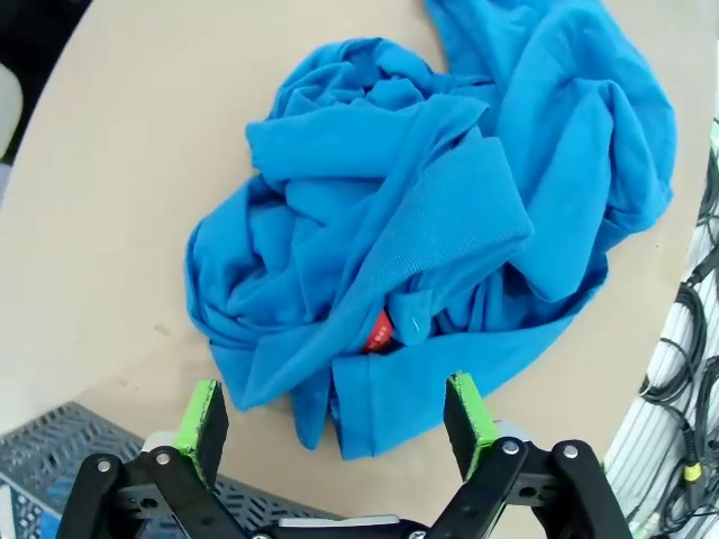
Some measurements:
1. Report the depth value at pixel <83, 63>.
The depth is 0.242 m.
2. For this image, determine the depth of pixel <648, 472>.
Roughly 0.487 m from the viewpoint.
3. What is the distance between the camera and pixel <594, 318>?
About 0.301 m from the camera.
